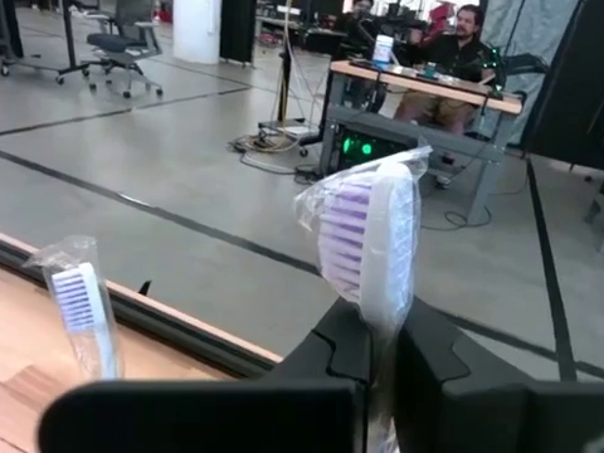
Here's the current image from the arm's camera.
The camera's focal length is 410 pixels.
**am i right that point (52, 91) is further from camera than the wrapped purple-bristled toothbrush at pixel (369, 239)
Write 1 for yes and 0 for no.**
1

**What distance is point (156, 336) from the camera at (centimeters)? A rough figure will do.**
Approximately 41 cm.

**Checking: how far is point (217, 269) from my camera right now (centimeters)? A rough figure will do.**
Approximately 199 cm.

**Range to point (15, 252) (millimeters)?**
Approximately 472 mm.

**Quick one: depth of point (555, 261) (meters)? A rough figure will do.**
Approximately 2.51 m.

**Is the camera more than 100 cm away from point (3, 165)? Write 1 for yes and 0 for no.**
1

